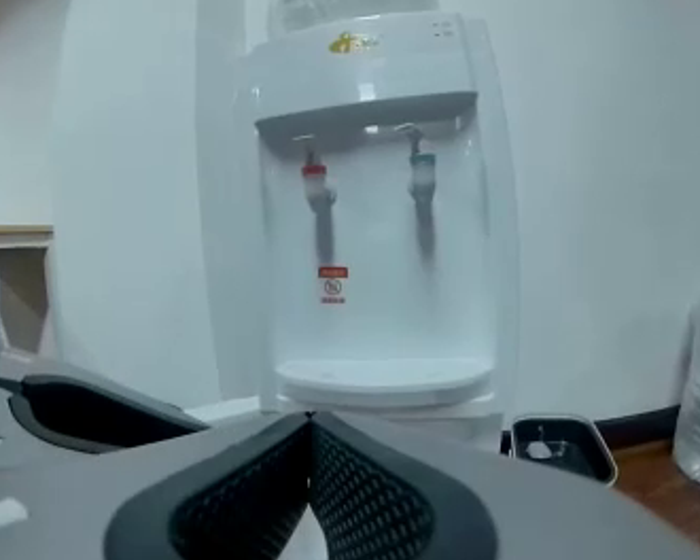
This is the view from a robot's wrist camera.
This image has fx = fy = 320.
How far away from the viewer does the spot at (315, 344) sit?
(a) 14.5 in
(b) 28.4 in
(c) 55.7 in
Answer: a
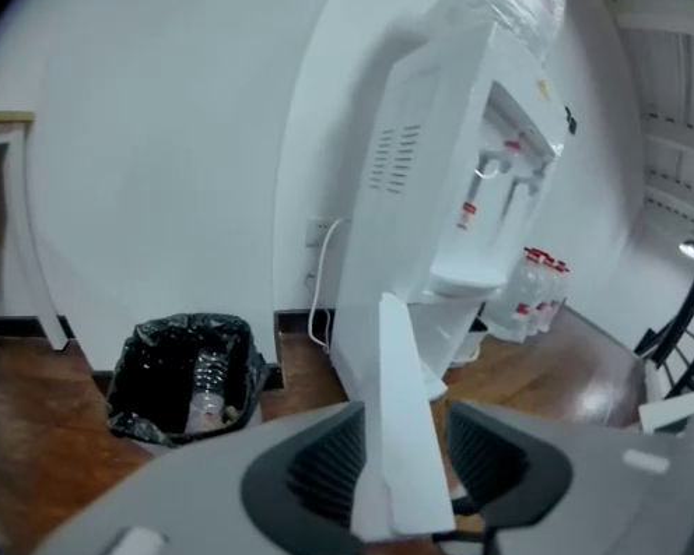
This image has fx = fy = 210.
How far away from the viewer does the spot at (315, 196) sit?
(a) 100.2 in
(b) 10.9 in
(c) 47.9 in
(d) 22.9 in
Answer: d
